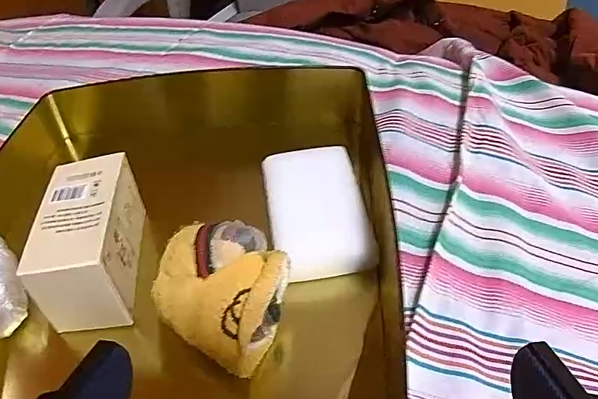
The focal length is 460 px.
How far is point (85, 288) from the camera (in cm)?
19.3
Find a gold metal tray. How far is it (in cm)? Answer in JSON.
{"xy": [204, 106], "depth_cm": 32.4}
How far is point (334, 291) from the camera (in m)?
0.235
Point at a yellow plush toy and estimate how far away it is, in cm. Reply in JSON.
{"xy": [227, 299], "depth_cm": 18.4}
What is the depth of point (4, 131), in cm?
35.1
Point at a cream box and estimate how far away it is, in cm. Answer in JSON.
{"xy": [86, 247], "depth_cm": 19.1}
